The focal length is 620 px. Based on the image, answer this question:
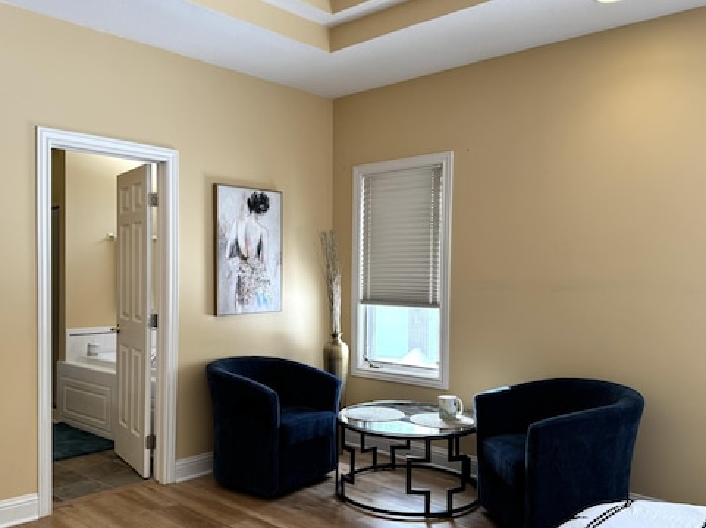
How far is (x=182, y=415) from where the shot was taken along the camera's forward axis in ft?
13.2

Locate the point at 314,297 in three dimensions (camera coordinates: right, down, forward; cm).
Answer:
(-31, 27, 496)

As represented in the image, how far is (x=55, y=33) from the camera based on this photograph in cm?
344

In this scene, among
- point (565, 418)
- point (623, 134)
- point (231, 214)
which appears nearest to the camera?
point (565, 418)

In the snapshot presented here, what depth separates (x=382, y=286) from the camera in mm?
4789

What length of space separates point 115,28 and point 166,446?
2.60 m

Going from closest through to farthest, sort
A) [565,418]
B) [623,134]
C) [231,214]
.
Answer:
[565,418] → [623,134] → [231,214]

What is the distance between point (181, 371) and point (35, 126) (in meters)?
1.73

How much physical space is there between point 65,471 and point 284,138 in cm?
287

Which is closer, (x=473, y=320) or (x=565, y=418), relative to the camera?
(x=565, y=418)

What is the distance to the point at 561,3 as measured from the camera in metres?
3.33

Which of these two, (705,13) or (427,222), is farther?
(427,222)

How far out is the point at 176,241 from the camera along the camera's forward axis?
13.1 feet

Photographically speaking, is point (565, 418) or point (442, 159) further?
point (442, 159)

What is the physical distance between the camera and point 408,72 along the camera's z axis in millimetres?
4460

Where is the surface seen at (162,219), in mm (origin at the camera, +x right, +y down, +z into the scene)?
(-1237, -289, 3963)

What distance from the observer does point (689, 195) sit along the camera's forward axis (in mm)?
3410

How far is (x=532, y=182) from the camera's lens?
3.99 m

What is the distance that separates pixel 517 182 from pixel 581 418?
1.66 meters

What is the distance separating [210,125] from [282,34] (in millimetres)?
855

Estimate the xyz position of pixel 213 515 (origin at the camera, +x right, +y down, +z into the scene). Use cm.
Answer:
(-80, 144, 345)

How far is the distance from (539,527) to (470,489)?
101 cm

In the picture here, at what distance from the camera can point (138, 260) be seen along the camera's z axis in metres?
4.18
